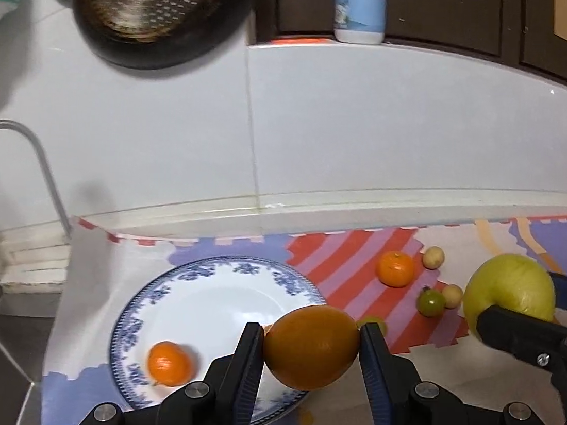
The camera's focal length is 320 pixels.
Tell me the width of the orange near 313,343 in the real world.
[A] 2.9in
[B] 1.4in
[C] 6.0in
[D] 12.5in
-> B
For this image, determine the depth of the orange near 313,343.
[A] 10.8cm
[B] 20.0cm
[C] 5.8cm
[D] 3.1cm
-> A
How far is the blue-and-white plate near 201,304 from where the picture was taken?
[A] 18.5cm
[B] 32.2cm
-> B
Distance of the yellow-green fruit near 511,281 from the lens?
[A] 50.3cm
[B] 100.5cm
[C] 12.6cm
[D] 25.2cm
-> C
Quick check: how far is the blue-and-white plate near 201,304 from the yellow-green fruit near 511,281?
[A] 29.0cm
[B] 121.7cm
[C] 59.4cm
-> A
